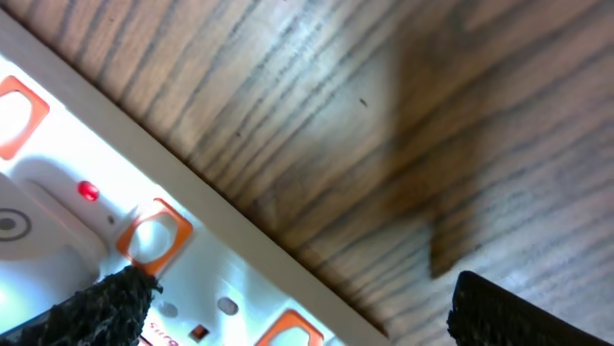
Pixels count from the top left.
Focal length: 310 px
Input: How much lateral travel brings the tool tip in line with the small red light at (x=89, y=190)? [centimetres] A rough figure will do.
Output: Looks like 6 cm left.
